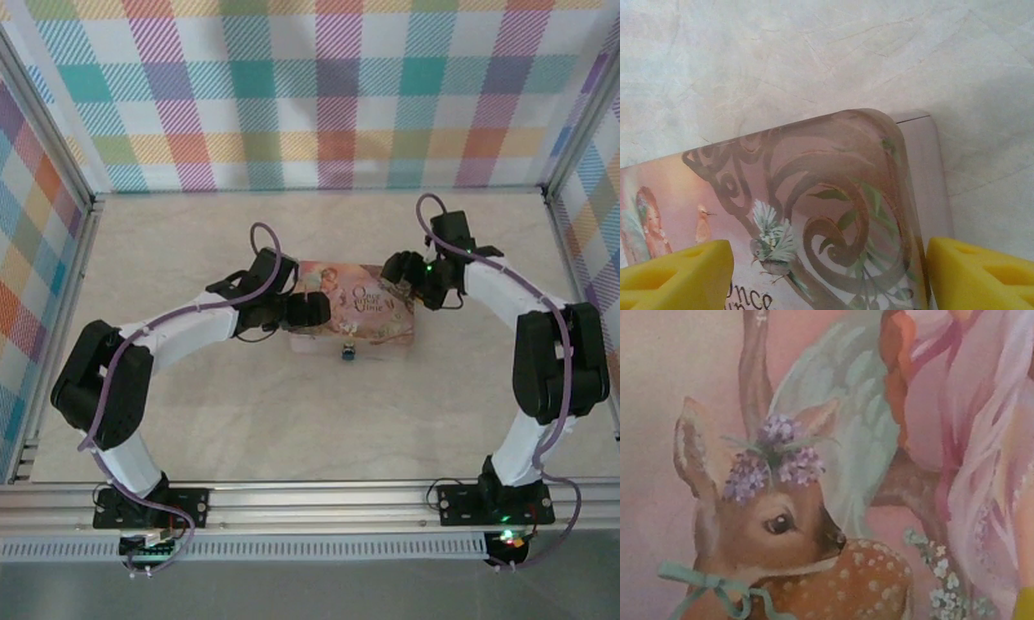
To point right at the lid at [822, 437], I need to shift 0.00 m to the right and 0.03 m up.
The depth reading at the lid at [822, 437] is 0.09 m.
